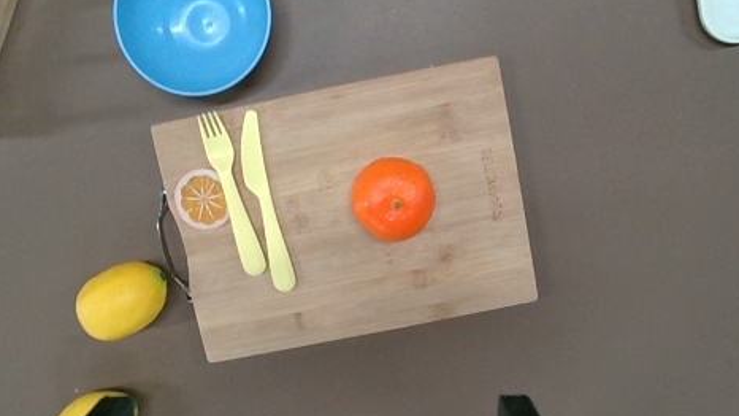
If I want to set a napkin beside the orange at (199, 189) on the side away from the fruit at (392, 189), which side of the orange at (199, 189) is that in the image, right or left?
left
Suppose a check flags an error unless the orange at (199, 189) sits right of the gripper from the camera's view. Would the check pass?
no
